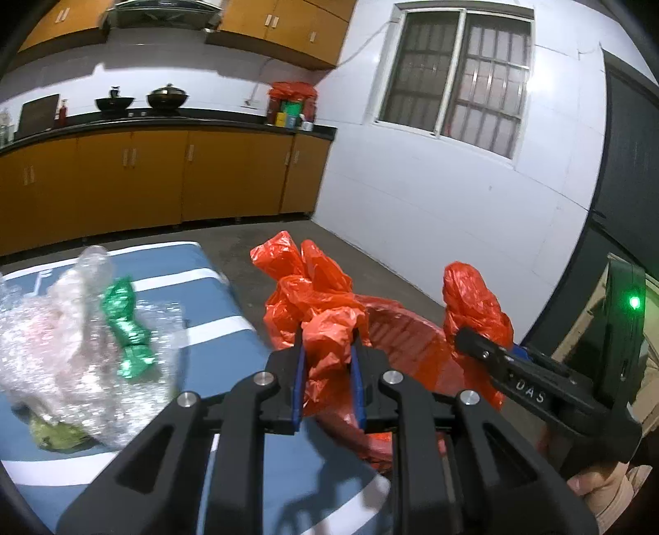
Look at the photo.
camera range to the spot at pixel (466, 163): 119.4 centimetres
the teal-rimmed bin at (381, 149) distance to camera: not in frame
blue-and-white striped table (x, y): (214, 301)
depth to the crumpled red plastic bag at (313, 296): 12.3 centimetres
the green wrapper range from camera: 17.8 centimetres
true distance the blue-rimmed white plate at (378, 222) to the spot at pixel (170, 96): not in this picture
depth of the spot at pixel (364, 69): 151.4 centimetres
